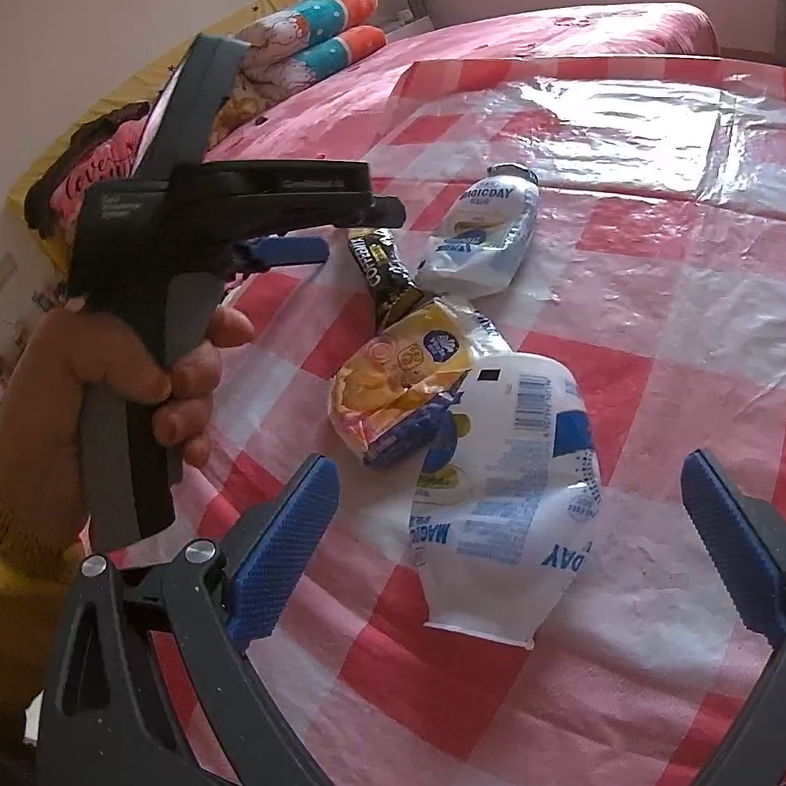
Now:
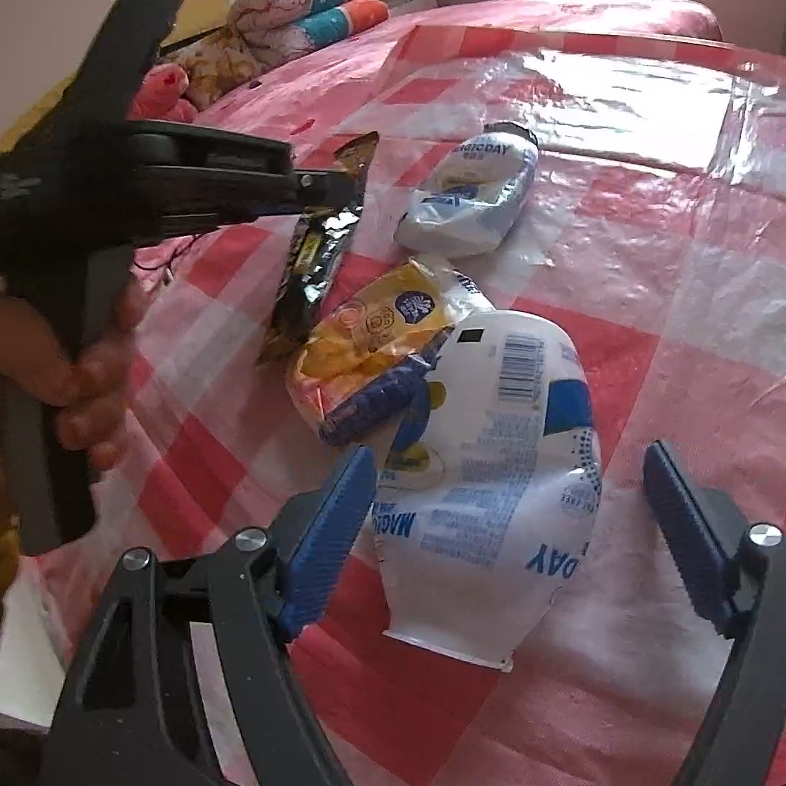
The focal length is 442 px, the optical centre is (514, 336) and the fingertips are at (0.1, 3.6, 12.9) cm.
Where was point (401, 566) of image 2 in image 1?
[439, 568]
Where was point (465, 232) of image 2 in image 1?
[478, 275]
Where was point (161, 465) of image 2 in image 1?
[218, 497]
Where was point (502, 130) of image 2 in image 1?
[504, 173]
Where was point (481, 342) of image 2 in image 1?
[499, 380]
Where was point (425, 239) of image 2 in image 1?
[443, 283]
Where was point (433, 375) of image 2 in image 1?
[457, 408]
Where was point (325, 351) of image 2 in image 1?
[362, 383]
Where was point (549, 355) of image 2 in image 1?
[555, 391]
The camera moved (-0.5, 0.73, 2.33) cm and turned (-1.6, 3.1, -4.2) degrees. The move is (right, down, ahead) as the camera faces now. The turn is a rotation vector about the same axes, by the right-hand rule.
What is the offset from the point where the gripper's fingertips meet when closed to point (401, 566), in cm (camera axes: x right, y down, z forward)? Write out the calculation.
Same point in image 1: (439, 568)
Lens distortion: noticeable, but triangulation still works here
With the camera's turn undone = (439, 568) rotated by (1.6, -3.1, 4.2) degrees = (399, 548)
Parallax in y = 548 - 566 = -18 px
Pixels from centre = 548 - 336 = 212 px
Depth = (focal length × move down - pixels from centre × move ahead) / parallax = (442 × 0.73 - 212 × 2.33) / (-18) = (322.66 - 493.96) / (-18) = -171.3 / (-18) = 9.5 cm
Right of the camera ≈ -2.8 cm
Down from the camera ≈ 5.6 cm
From the fingertips = (right, down, depth) - fingertips = (-2.8, 5.6, 9.5) - (0.1, 3.6, 12.9) = (-2.9, 2.0, -3.4) cm
Would the fingertips close on that exact spot? maybe
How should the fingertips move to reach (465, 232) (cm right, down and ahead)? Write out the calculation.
Same point in image 1: (478, 275)
Lens distortion: small
With the camera's turn undone = (478, 275) rotated by (1.6, -3.1, 4.2) degrees = (459, 259)
Parallax in y = 259 - 232 = 27 px
Pixels from centre = 259 - 336 = -77 px
Depth = (focal length × move down - pixels from centre × move ahead) / parallax = (442 × 0.73 - (-77) × 2.33) / 27 = (322.66 - (-179.41)) / 27 = 502.07 / 27 = 18.6 cm
Right of the camera = (x - centre x) × depth / focal length = (465 - 514) × 18.6 / 442 = -2.1 cm
Down from the camera = (y - centre y) × depth / focal length = (232 - 336) × 18.6 / 442 = -4.4 cm
From the fingertips = (right, down, depth) - fingertips = (-2.1, -4.4, 18.6) - (0.1, 3.6, 12.9) = (-2.2, -8.0, 5.7) cm
Would the fingertips close on that exact spot? no
